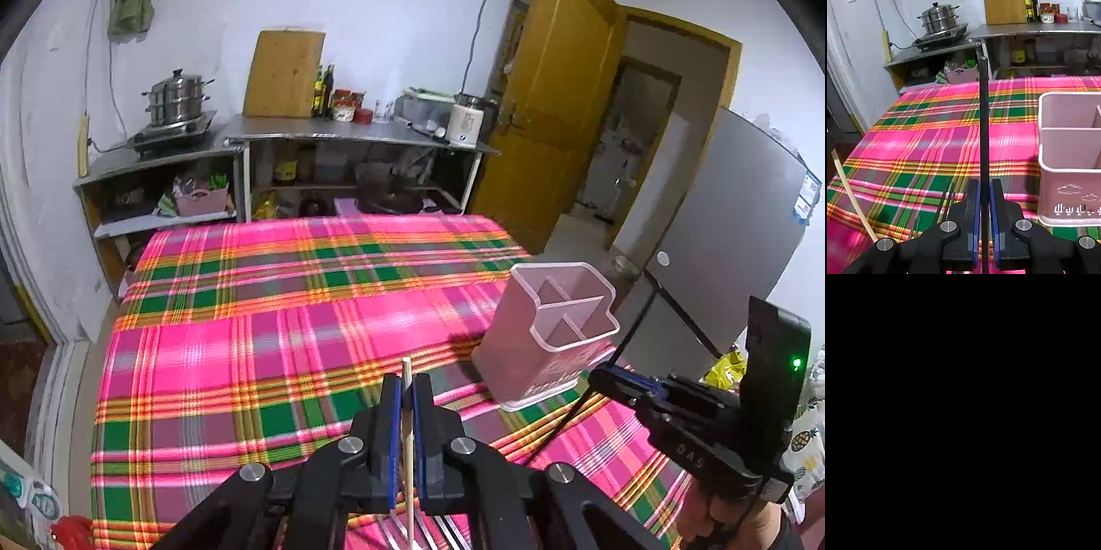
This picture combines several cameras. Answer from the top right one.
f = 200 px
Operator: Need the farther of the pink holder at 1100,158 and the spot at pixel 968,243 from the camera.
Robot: The pink holder at 1100,158
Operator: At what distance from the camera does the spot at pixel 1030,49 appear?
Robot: Approximately 1386mm
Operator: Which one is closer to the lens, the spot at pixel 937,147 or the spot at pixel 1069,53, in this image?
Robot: The spot at pixel 937,147
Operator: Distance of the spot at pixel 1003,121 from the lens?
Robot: Approximately 435mm
